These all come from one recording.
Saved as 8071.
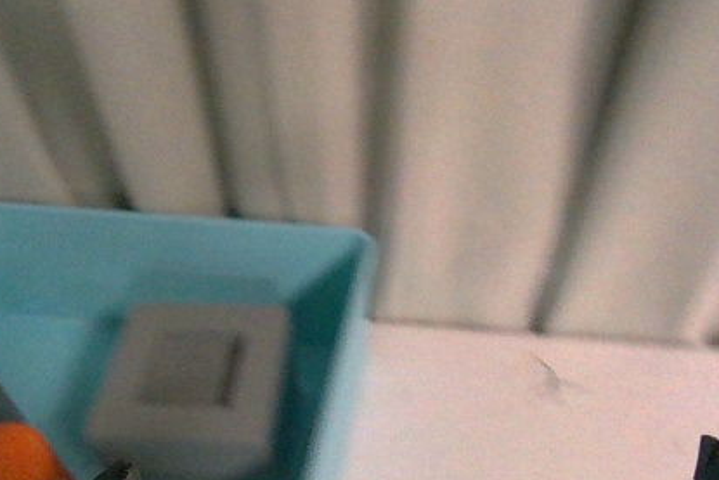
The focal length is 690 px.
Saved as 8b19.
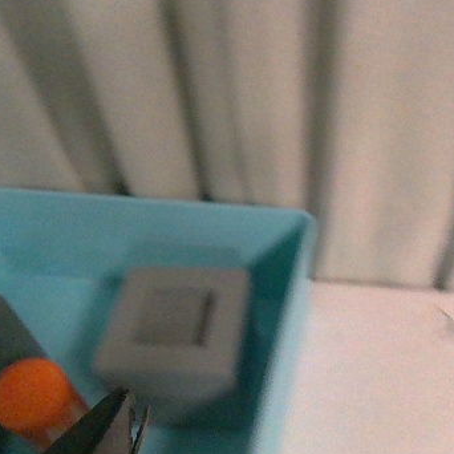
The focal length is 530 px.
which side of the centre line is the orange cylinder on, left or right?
left
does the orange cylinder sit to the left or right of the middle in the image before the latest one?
left
